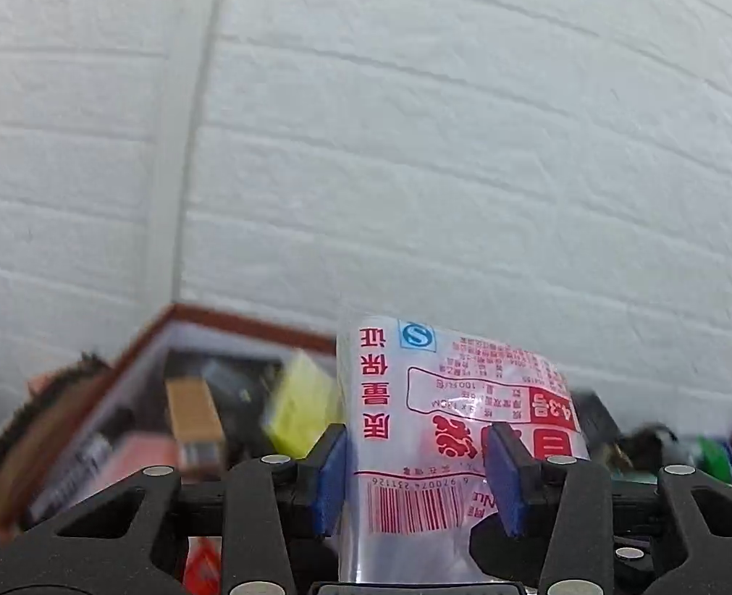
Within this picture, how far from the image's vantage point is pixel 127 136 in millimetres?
447

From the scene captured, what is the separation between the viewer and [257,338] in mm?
466

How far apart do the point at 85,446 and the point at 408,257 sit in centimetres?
30.8

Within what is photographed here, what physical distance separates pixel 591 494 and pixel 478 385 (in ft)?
0.248

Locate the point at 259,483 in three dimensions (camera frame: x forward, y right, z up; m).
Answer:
(0.095, -0.020, -0.034)

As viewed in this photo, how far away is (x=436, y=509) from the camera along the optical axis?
133 mm

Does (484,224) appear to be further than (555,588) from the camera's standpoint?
Yes

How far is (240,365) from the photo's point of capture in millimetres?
444

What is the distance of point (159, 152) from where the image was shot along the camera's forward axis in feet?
1.460

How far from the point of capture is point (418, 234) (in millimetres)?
471

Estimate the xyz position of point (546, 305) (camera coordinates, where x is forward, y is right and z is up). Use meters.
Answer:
(0.490, 0.169, -0.007)

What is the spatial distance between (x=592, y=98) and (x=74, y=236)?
0.502 metres

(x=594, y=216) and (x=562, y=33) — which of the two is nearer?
(x=562, y=33)

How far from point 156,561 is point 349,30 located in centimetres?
42.7

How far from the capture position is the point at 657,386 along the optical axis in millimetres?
518

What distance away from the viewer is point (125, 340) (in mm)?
522

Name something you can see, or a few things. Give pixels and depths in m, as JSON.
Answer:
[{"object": "brown box", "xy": [120, 389], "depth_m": 0.367}, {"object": "plastic bag pack", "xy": [453, 433], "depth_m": 0.147}]

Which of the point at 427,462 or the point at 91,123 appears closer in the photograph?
the point at 427,462
